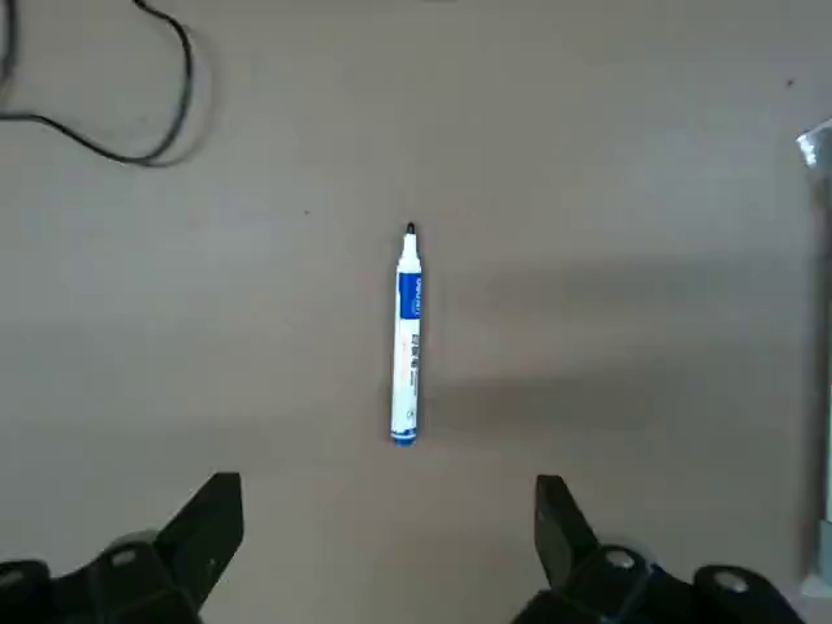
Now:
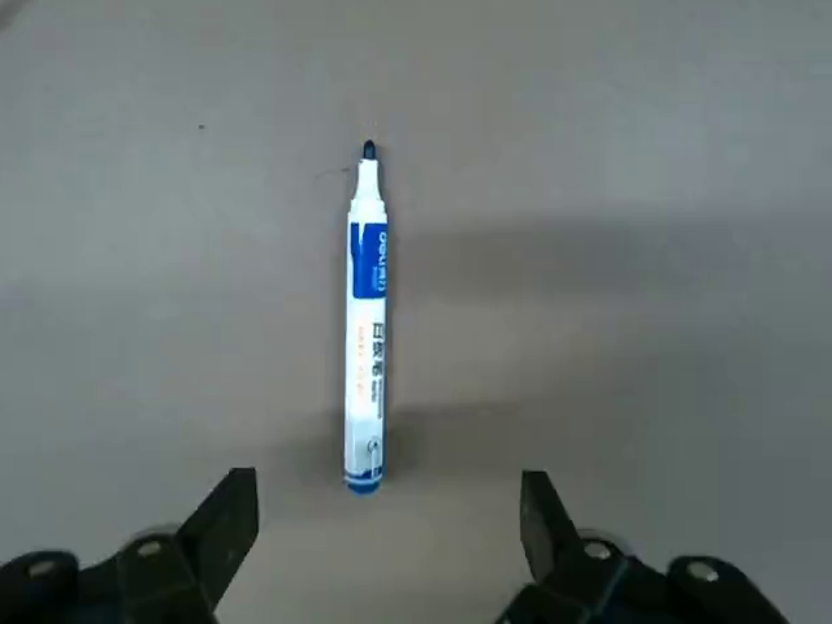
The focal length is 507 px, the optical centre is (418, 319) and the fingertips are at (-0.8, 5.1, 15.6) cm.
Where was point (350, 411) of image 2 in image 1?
[396, 390]
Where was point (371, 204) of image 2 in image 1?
[411, 261]
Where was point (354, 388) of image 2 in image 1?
[398, 374]
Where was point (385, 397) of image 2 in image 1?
[419, 382]
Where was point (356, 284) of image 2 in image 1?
[402, 309]
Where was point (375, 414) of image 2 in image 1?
[412, 393]
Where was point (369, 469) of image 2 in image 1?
[408, 429]
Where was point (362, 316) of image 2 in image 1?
[405, 329]
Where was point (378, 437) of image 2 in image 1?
[414, 408]
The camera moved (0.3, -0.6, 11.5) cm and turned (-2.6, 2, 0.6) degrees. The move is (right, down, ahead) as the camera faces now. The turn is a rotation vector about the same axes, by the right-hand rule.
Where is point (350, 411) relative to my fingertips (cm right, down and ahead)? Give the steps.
Match in image 1: (396, 390)
Lens distortion: small
With the camera's turn undone = (396, 390) rotated by (2.6, -2, -0.6) degrees = (379, 367)
Disparity in y = 367 - 411 = -44 px
Pixels from centre = 367 - 319 = 48 px
Depth = (focal length × move down - pixels from centre × move ahead) / disparity = (507 × (-0.6) - 48 × 11.5) / (-44) = (-304.2 - 552) / (-44) = -856.2 / (-44) = 19.5 cm
Right of the camera = (x - centre x) × depth / focal length = (350 - 418) × 19.5 / 507 = -2.6 cm
Down from the camera = (y - centre y) × depth / focal length = (411 - 319) × 19.5 / 507 = 3.5 cm
Offset = (right, down, depth) - fingertips = (-2.6, 3.5, 19.5) - (-0.8, 5.1, 15.6) = (-1.8, -1.6, 3.9) cm
Between the fingers? no
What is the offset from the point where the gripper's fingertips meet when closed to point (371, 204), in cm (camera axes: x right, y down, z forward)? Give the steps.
Match in image 1: (411, 261)
Lens distortion: small
With the camera's turn undone = (411, 261) rotated by (2.6, -2, -0.6) degrees = (392, 238)
Disparity in y = 238 - 204 = 34 px
Pixels from centre = 238 - 319 = -81 px
Depth = (focal length × move down - pixels from centre × move ahead) / disparity = (507 × (-0.6) - (-81) × 11.5) / 34 = (-304.2 - (-931.5)) / 34 = 627.3 / 34 = 18.4 cm
Right of the camera = (x - centre x) × depth / focal length = (371 - 418) × 18.4 / 507 = -1.7 cm
Down from the camera = (y - centre y) × depth / focal length = (204 - 319) × 18.4 / 507 = -4.2 cm
Offset = (right, down, depth) - fingertips = (-1.7, -4.2, 18.4) - (-0.8, 5.1, 15.6) = (-0.9, -9.3, 2.8) cm
Between the fingers? no
